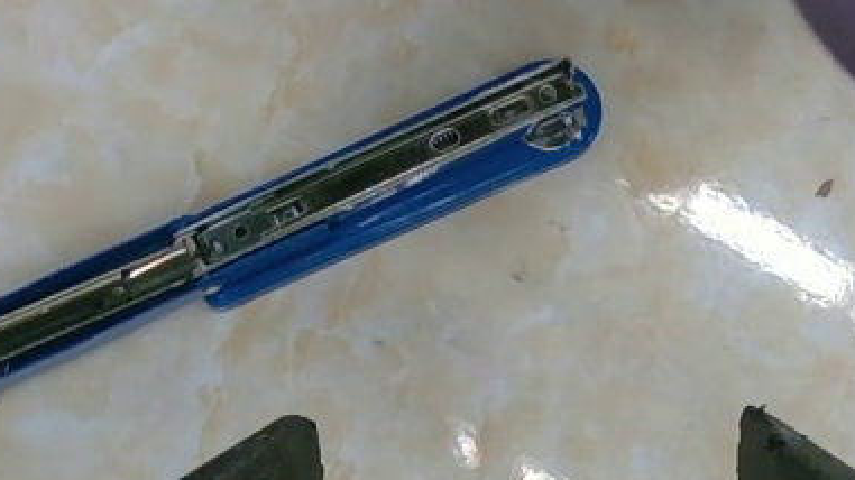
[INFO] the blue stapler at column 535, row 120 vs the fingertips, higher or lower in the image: higher
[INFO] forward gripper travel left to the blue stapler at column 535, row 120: 15.3 centimeters
